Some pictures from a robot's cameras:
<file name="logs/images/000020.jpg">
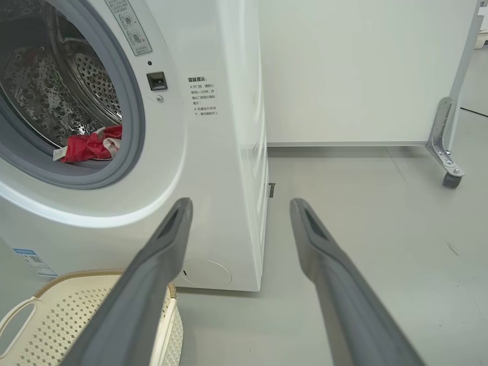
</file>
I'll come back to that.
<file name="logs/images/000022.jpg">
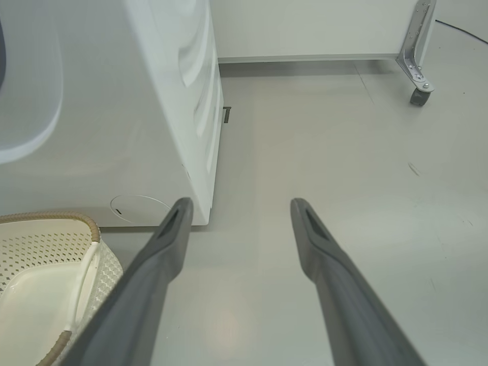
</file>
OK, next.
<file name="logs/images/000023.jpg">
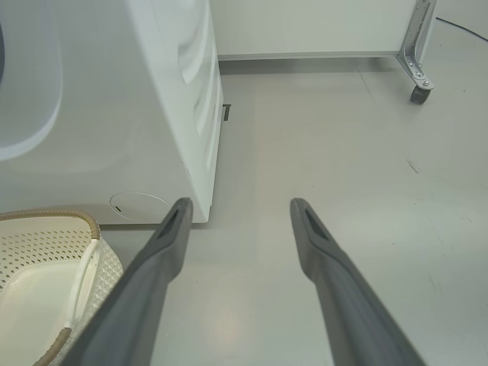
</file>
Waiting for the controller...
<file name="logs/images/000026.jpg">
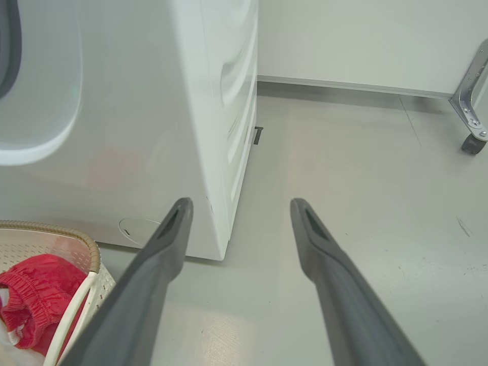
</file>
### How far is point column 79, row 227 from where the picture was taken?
388 mm

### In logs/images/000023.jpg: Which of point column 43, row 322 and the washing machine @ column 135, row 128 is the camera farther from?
point column 43, row 322

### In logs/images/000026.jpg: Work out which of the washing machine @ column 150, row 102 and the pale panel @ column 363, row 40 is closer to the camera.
the washing machine

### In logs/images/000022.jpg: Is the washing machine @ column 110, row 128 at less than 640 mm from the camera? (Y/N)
Y

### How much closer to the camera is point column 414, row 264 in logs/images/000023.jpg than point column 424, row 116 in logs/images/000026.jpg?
303 mm

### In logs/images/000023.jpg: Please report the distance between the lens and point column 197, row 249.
465 mm

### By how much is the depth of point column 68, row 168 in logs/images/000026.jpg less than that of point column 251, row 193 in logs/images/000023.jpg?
274 mm

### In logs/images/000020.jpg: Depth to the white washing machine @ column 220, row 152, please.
321 mm

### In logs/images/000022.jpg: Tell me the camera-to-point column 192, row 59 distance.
370 mm

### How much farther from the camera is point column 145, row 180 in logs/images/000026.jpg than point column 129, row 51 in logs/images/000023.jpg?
61 mm

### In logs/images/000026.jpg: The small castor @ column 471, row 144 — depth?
633 mm

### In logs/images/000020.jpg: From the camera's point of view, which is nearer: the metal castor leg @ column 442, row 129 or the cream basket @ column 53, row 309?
the cream basket

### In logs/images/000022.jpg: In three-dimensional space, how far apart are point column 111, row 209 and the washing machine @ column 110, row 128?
190 mm

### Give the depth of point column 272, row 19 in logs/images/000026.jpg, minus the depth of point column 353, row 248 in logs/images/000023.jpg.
167 mm

